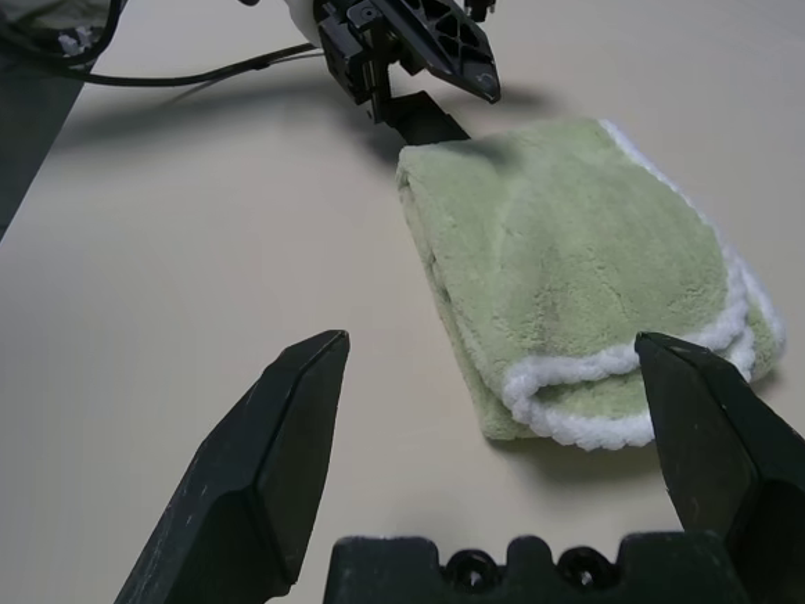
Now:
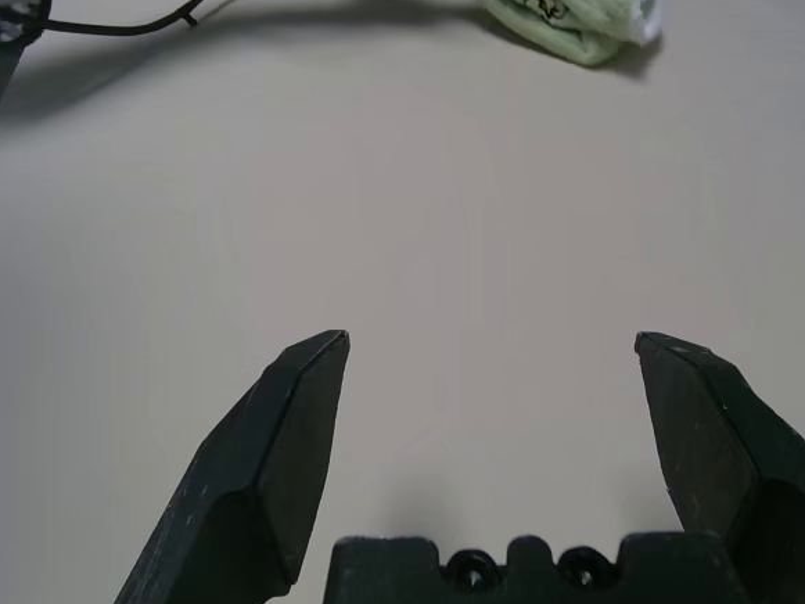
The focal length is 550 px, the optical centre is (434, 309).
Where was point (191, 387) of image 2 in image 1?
hidden
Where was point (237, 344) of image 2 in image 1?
hidden
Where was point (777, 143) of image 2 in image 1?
[798, 203]
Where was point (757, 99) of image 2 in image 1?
[777, 156]
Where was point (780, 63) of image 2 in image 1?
[801, 118]
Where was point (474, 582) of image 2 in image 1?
on the gripper
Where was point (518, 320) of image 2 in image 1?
hidden
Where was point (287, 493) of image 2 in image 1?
on the gripper
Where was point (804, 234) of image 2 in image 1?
out of view
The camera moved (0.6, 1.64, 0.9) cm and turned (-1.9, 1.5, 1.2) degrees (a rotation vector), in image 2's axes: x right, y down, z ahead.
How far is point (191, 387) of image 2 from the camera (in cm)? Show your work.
Same point in image 1: hidden, so can't triangulate
Depth by eye ≈ 18.4 cm
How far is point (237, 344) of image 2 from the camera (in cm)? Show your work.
Same point in image 1: hidden, so can't triangulate
Depth by eye ≈ 19.6 cm
